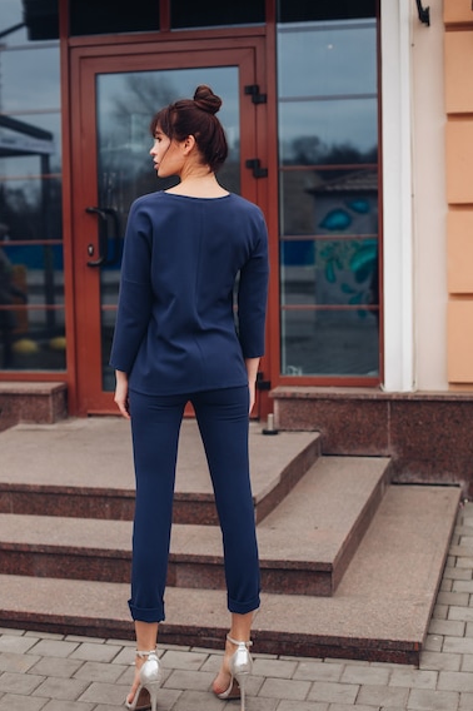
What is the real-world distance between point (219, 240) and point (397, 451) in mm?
3588

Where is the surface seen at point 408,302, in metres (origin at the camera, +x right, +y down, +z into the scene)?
(1.02, -0.31, 7.08)

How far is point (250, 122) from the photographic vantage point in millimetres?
7520

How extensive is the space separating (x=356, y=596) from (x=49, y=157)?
13.5 feet

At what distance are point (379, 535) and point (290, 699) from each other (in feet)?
6.38

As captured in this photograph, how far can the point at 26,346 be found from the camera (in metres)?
7.93

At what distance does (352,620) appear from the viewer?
181 inches

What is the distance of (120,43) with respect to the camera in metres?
7.68

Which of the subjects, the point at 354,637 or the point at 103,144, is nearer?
the point at 354,637

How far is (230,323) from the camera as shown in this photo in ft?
12.8

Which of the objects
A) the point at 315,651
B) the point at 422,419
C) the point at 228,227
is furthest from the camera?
the point at 422,419

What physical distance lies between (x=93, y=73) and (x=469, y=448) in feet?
11.1

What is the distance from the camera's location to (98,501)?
5.65 metres

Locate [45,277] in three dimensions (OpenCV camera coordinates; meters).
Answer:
(-1.26, -0.52, 7.90)

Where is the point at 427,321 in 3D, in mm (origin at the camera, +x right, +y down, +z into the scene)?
(1137, -205, 7138)

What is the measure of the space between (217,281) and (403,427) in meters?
3.48

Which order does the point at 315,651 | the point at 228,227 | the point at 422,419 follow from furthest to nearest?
the point at 422,419 → the point at 315,651 → the point at 228,227

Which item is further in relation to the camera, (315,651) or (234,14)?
(234,14)

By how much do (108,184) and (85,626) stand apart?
383 cm

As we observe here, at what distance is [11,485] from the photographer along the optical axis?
18.9 ft

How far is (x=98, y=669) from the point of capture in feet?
14.2

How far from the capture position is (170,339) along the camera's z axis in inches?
148

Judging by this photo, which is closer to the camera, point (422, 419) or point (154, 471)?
point (154, 471)
